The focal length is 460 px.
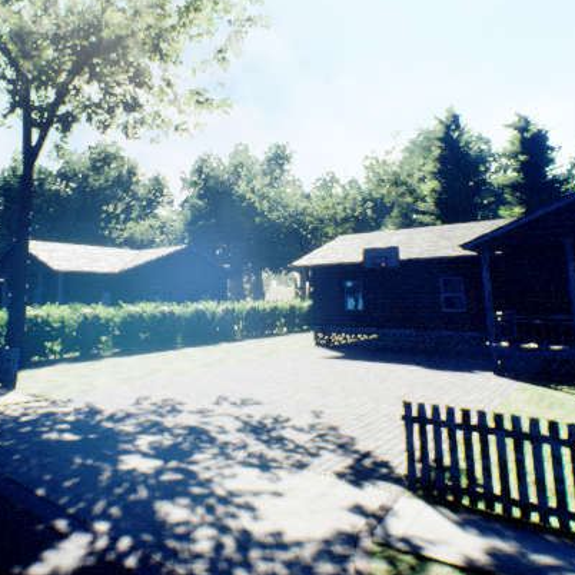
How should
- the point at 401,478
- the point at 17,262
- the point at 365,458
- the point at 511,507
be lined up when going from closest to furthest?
the point at 511,507
the point at 401,478
the point at 365,458
the point at 17,262

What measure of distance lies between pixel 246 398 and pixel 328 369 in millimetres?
5656

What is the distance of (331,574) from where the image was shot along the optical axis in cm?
511

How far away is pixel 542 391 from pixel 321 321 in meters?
13.2

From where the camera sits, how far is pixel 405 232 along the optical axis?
2811cm

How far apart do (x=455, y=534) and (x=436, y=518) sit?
1.27ft

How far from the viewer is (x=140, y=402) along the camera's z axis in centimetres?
1259

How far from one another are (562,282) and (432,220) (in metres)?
37.7

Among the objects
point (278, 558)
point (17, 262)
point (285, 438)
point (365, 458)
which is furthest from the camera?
point (17, 262)

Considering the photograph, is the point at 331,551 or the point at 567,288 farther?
the point at 567,288

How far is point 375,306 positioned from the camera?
2472cm

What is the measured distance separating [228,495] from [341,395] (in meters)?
7.28

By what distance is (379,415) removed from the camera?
37.9 feet

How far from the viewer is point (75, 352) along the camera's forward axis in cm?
2357

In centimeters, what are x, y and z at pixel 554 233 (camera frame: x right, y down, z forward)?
(867, -188, 1590)

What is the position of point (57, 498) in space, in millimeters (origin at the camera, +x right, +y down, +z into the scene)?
(-3258, 2927, 6635)

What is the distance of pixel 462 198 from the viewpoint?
54.0 m

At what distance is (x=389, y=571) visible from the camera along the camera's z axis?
5111mm

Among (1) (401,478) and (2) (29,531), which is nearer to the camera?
(2) (29,531)

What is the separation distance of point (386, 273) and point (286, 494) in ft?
60.6

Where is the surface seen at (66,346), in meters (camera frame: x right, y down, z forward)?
(-10.66, 2.79, 21.63)

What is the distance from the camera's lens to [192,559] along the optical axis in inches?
207

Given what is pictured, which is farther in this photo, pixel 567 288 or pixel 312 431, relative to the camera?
pixel 567 288
